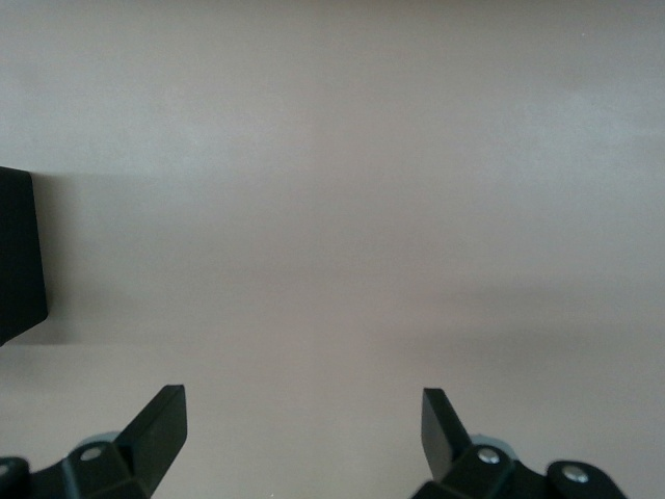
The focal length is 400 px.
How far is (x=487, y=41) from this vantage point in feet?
1.774

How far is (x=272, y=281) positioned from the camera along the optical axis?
59.1 centimetres

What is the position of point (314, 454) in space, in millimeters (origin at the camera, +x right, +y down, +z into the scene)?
(-33, 320, 628)

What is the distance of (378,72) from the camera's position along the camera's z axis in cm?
54.9

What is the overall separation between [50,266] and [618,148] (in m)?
0.838

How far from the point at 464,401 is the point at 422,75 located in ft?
1.580

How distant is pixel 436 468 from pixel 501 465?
41 millimetres

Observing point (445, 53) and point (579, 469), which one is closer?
point (579, 469)

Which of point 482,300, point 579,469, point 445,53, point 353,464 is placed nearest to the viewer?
point 579,469

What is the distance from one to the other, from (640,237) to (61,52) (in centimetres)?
85.8

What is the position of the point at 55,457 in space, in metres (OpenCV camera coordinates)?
(-0.445, 0.329, 0.634)

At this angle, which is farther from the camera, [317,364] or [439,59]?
[317,364]

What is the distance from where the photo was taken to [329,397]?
614mm

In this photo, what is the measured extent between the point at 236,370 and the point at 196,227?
22.4 cm

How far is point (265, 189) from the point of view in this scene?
1.881ft

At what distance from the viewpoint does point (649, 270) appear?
0.579m

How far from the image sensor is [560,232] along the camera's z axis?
0.574m

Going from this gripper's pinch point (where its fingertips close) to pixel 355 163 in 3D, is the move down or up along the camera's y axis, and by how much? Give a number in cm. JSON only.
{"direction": "up", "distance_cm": 18.3}

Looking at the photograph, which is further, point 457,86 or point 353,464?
point 353,464

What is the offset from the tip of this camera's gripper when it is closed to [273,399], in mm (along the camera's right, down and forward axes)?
(-84, 169, 453)

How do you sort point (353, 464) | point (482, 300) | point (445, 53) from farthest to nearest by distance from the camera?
point (353, 464) > point (482, 300) > point (445, 53)

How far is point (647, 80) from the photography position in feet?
1.784

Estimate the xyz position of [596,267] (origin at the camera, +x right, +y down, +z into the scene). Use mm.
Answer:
(381, 24, 580)

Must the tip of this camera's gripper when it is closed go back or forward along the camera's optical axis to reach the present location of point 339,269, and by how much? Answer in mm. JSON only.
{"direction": "forward", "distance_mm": 423}

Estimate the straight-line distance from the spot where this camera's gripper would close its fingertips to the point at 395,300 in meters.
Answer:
0.440

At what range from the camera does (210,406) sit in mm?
620

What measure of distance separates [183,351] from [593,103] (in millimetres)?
690
